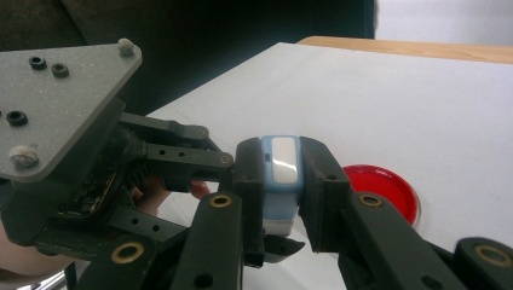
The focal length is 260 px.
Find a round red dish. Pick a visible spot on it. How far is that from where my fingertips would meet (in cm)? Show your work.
Where the fingertips would meet: at (276, 160), depth ~ 11.2 cm
Round red dish: at (373, 179), depth ~ 21.9 cm
Ahead = object depth - fingertip depth = 21.9 - 11.2 = 10.7 cm
Right of the fingertips ~ 8.9 cm
Down from the fingertips ~ 2.3 cm
Distance = sqrt(ahead**2 + right**2 + down**2) = sqrt(10.7**2 + 8.9**2 + 2.3**2) = 14.1 cm
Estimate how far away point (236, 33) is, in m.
1.157
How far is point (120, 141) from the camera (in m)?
0.131
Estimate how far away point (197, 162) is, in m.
0.142
